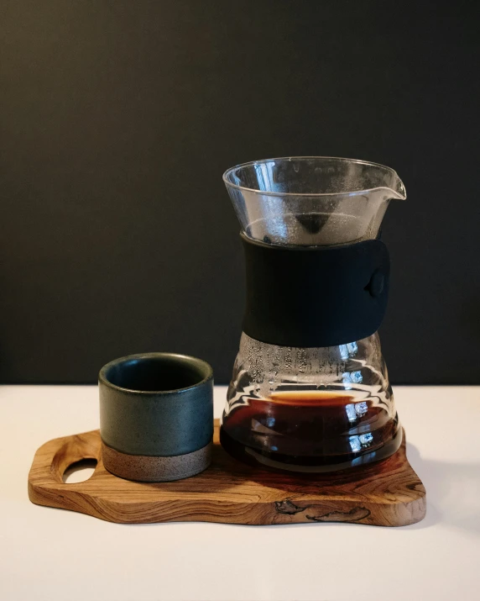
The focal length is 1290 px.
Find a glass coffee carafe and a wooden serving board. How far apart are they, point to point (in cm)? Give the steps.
Glass coffee carafe: at (311, 316), depth ≈ 83.6 cm
Wooden serving board: at (230, 491), depth ≈ 84.1 cm
Gap across the image ≈ 12.6 cm
Depth gap = 84.1 − 83.6 = 0.5 cm
Distance = √(gap across the image² + depth gap²) = √(12.6² + 0.5²) = 12.6 cm
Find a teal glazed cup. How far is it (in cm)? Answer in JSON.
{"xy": [157, 417], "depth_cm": 84.1}
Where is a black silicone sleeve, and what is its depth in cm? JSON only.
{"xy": [315, 292], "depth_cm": 83.3}
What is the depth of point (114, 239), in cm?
108.1
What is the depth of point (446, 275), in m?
1.09
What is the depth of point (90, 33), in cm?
102.8
